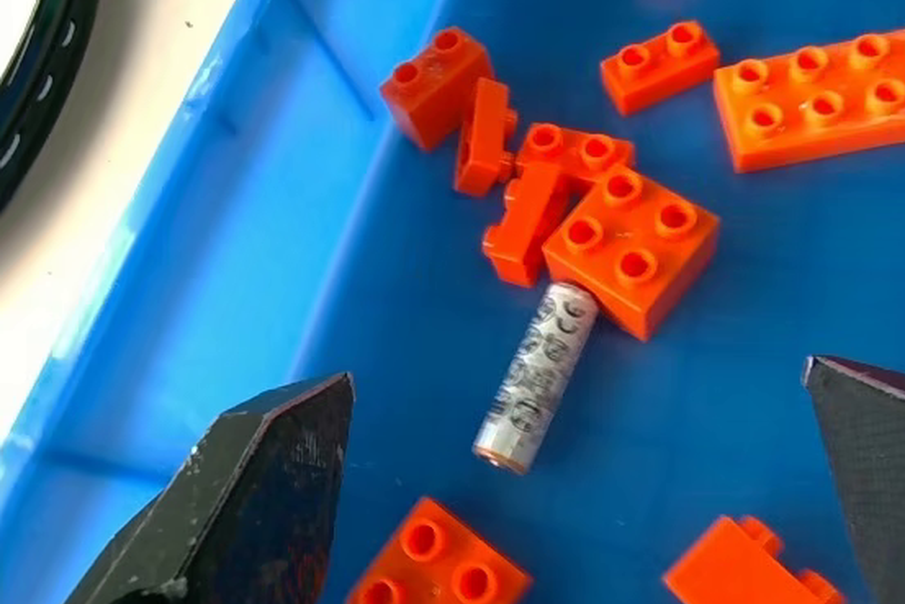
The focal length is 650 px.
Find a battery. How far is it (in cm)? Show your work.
Location: (532, 388)
Edge pixels: (497, 465), (578, 289)
Size in the image = √((578 − 497)² + (465 − 289)²) = 194 px
Physical size ≈ 4.5 cm
Distance = focal length × physical size ÷ size in the image = 650 × 4.5 ÷ 194 = 15.1 cm
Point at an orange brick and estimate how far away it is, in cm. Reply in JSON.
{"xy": [874, 90], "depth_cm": 15.4}
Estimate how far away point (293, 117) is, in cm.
15.2
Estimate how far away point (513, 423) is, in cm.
14.0
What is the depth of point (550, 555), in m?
0.139
